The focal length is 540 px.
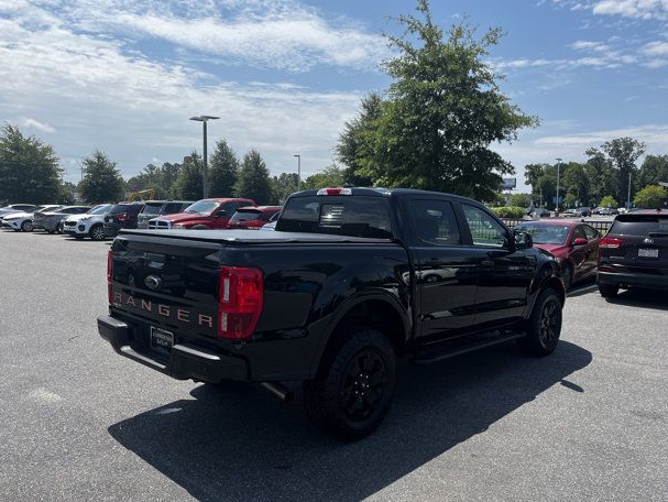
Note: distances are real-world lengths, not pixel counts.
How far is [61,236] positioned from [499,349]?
26.8 m

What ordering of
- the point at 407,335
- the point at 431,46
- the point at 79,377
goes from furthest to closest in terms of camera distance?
the point at 431,46, the point at 79,377, the point at 407,335

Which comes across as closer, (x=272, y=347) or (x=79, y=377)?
(x=272, y=347)

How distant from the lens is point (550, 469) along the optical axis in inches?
141

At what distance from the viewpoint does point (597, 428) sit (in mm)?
4258

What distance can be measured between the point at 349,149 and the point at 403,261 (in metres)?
27.0

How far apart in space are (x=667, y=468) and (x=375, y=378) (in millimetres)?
2042

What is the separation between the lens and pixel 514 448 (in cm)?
390

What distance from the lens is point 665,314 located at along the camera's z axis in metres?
9.02

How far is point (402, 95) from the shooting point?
16.4 m

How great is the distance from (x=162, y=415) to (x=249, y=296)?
1.69 metres

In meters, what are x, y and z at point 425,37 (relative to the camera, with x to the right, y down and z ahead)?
(2.80, -6.52, 16.61)

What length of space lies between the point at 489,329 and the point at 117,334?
11.6ft

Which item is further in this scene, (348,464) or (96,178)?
(96,178)

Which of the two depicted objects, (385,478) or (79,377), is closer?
(385,478)

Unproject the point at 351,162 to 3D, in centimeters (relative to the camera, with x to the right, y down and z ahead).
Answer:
(99, -499, 3058)

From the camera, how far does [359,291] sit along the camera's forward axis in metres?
3.95

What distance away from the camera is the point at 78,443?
3.87 metres

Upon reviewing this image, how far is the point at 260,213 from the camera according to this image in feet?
59.6

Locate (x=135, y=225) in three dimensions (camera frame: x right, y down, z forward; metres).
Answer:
(-8.75, -1.14, 24.04)

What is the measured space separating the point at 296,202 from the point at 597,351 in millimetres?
4073

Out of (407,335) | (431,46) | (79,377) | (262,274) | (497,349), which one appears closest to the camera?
(262,274)

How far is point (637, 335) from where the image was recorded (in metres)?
7.47
